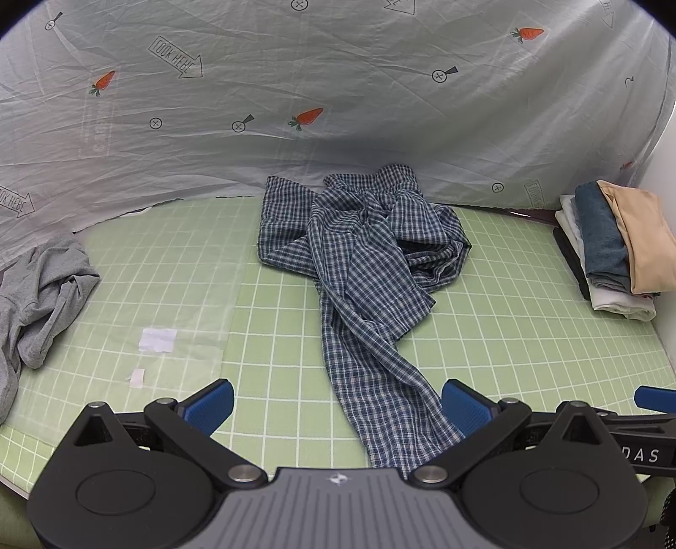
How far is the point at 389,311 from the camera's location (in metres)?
0.416

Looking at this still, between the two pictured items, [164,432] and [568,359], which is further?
[568,359]

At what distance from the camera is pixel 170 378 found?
360mm

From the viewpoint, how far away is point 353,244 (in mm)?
475

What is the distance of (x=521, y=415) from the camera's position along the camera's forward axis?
0.081 metres

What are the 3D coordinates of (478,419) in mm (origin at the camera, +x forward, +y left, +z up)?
(102, -51, -41)

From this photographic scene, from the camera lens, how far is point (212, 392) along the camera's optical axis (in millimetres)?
114

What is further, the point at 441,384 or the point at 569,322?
the point at 569,322

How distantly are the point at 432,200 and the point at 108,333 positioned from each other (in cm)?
68.9

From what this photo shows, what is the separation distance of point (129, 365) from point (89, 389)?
0.248ft

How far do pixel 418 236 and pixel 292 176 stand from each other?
340mm

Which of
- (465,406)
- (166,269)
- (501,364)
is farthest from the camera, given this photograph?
(166,269)

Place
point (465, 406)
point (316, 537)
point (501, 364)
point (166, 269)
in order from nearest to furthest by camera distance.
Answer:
point (316, 537) < point (465, 406) < point (501, 364) < point (166, 269)

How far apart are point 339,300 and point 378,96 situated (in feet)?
1.330

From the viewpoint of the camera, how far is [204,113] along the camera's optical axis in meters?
0.505

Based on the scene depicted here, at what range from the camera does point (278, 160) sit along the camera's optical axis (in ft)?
2.005

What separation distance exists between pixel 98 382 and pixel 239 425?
0.222 m

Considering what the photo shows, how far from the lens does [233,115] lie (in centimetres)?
51.8

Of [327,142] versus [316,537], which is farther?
[327,142]

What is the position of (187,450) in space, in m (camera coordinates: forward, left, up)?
(0.066, 0.037, -0.036)

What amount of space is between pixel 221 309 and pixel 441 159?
0.530 m

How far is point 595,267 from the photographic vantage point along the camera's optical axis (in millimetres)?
454

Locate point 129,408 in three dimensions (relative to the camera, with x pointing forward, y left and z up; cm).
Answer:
(32.4, 26.5, -13.0)
